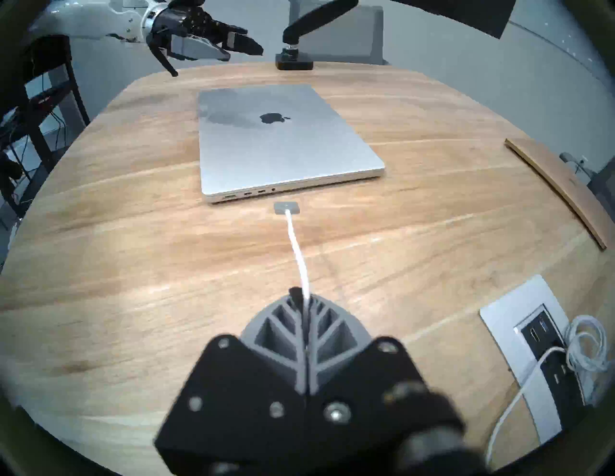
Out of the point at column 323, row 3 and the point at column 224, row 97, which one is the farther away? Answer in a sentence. Out of the point at column 323, row 3 and the point at column 224, row 97, the one further from the camera is the point at column 323, row 3.
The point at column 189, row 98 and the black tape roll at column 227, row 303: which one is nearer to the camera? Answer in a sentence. I can't find the black tape roll in this picture.
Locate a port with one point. column 229, row 197
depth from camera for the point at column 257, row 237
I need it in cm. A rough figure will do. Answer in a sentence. In camera coordinates, the point at column 257, row 237 has a depth of 22 cm.
